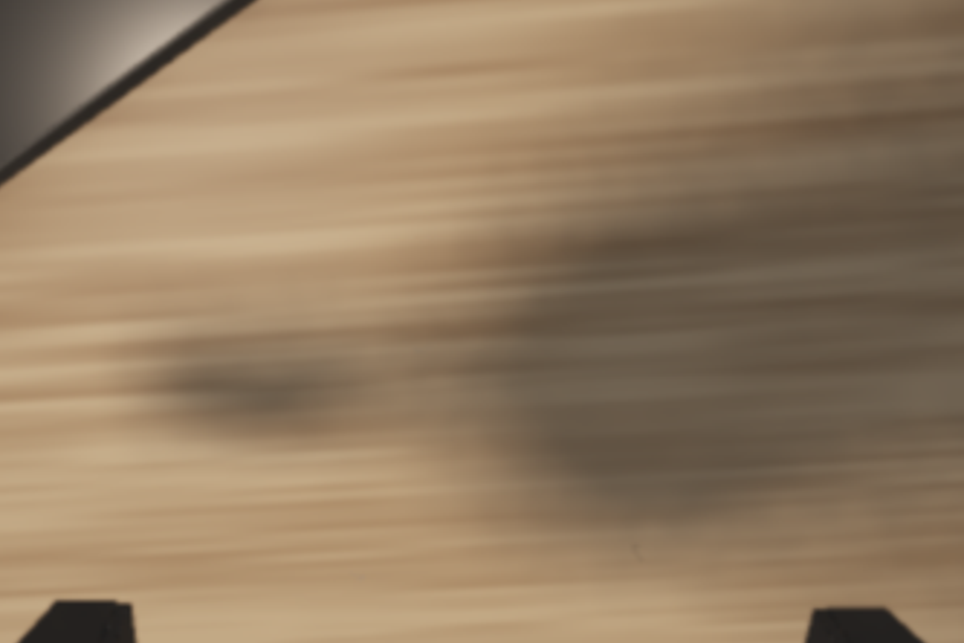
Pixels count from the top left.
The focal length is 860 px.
Please check if the fingers are aligned to pixel (809, 485) within 3 cm. Write 1 for yes and 0 for no. 0
Is the fingertip distance to pixel (82, 569) shorter than 20 cm? Write 1 for yes and 0 for no. 1
Along the tool's pointing axis, how far past the tip is pixel (809, 485)? Moving straight along its axis, the tool tip reaches the level of pixel (809, 485) after 4.1 cm.
